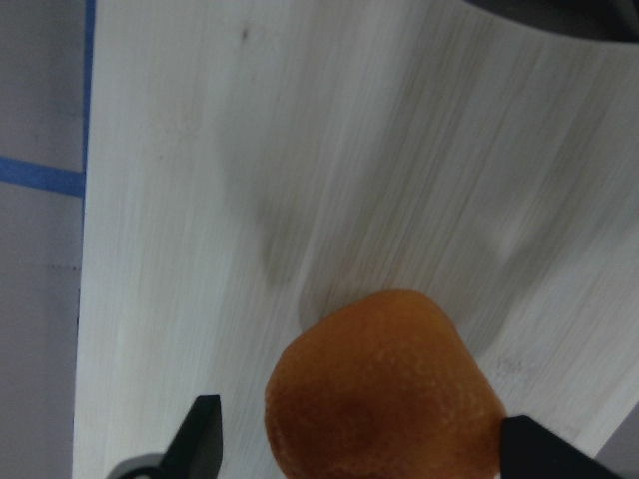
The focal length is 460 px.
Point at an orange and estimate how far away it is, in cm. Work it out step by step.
Position in the image: (384, 389)
Edge pixels: (268, 384), (489, 384)
Apparent size = 489 − 268 = 221 px
Actual size ≈ 7.0 cm
Distance = focal length × actual size / apparent size = 460 × 7.0 / 221 = 14.6 cm
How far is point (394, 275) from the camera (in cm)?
17.4
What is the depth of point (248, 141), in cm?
15.1
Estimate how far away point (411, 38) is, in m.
0.138
